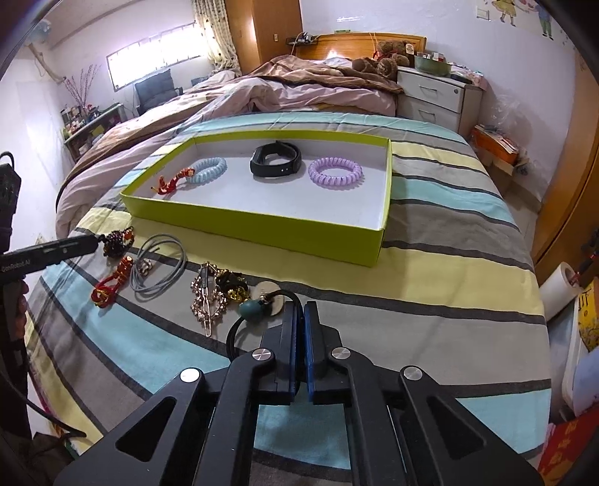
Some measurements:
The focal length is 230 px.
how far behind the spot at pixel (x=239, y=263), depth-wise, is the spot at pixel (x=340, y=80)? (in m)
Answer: 0.776 metres.
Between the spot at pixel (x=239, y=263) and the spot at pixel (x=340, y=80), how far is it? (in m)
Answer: 1.216 metres.
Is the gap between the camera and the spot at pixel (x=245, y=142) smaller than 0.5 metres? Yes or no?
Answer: Yes.
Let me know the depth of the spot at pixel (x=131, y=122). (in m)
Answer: 1.236 metres.
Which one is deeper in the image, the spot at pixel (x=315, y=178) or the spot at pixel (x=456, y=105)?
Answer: The spot at pixel (x=456, y=105).
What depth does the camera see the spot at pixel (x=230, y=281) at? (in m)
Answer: 0.141 metres.
